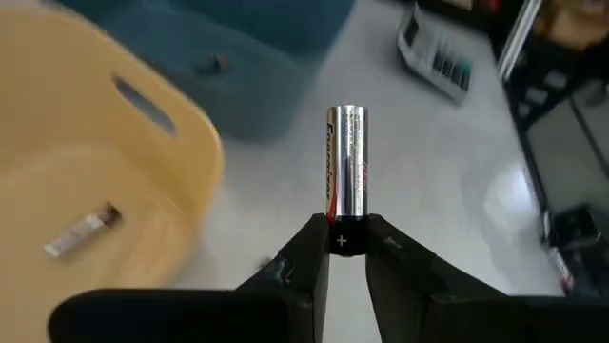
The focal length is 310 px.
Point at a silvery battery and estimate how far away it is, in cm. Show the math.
Pixel: (344, 167)
Endpoints: (346, 105), (346, 255)
Apparent span = 255 − 105 = 150 px
Real span ≈ 5.4 cm
Depth = focal length × real span / apparent span = 310 × 5.4 / 150 = 11.2 cm
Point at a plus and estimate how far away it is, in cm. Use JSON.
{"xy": [340, 241], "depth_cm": 10.2}
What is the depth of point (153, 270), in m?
0.24
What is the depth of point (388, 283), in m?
0.07
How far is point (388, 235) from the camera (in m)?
0.08
